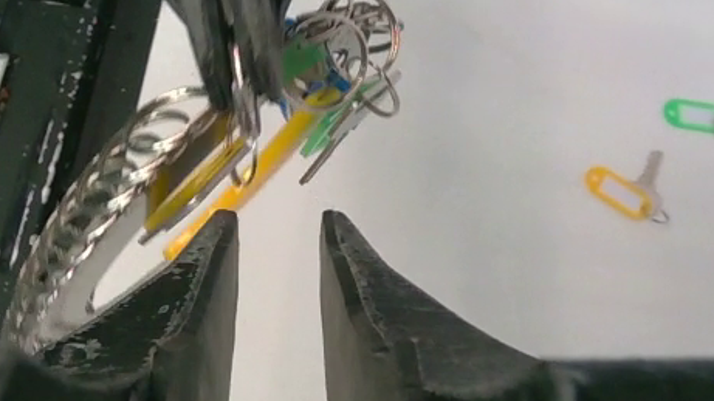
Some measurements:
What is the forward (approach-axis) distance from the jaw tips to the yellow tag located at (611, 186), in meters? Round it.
0.19 meters along the approach axis.
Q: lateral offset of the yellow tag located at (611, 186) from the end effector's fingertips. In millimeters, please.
Estimate: 229 millimeters to the right.
